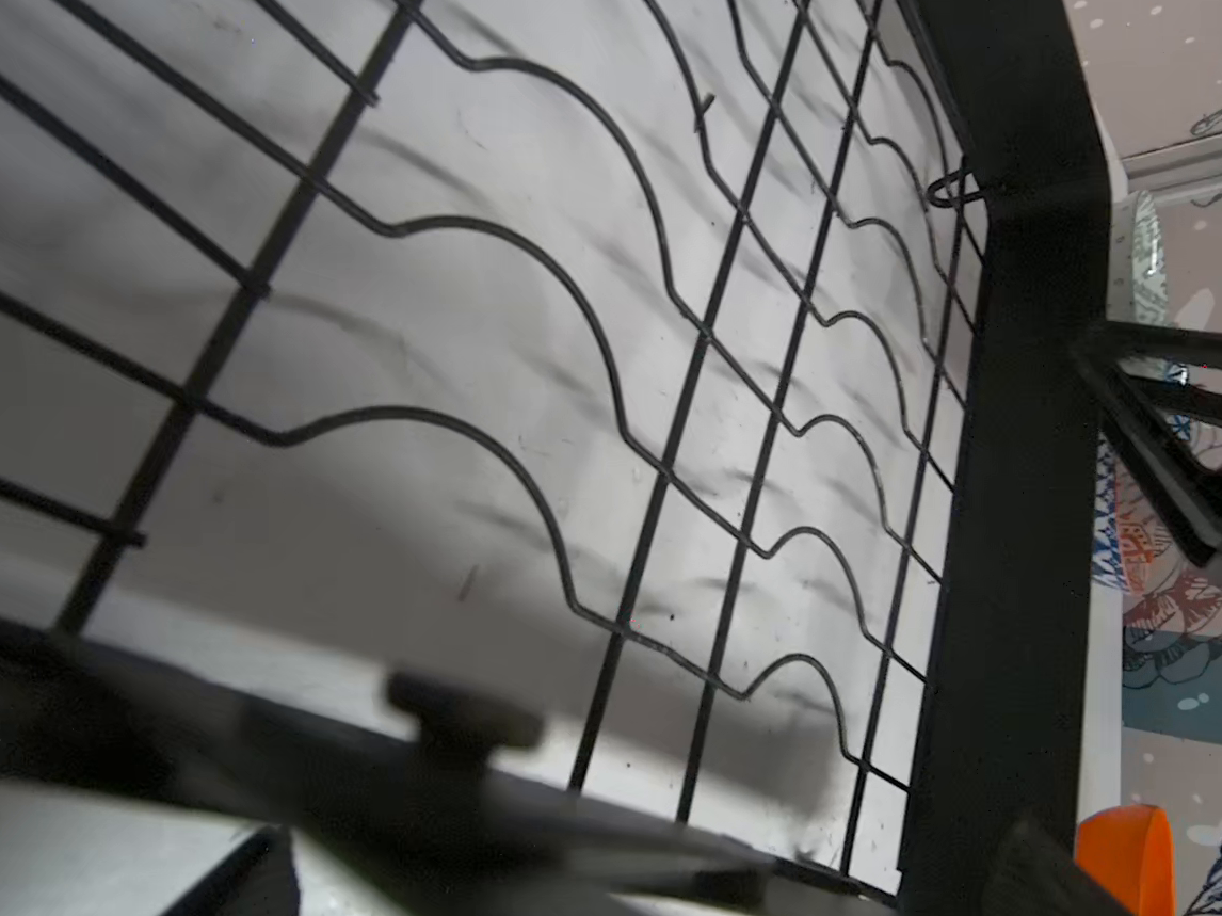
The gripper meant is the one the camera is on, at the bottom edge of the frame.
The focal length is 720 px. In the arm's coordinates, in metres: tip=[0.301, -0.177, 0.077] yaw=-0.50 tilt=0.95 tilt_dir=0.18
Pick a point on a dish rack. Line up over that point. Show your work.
Dish rack: pixel (277, 232)
Spot straight below the gripper: (377, 750)
Error right in the picture ≈ -0.022 m
Error up in the picture ≈ 0.089 m
Picture right, in the arm's axes = (cos(yaw), sin(yaw)) = (cos(-0.50), sin(-0.50)) = (0.878, -0.479)
Picture up, in the arm's axes = (-sin(yaw), cos(yaw)) = (0.479, 0.878)
Move = error right × picture right + error up × picture up = -0.022 × (0.878, -0.479) + 0.089 × (0.479, 0.878) = (0.023, 0.089) m
New position = tip + move = (0.301, -0.177) + (0.023, 0.089) = (0.324, -0.088) m
Length of the move = √(0.023² + 0.089²) = 0.092 m
Lined up before the move (within 0.02 m)? 0.092 ≥ 0.02, so no
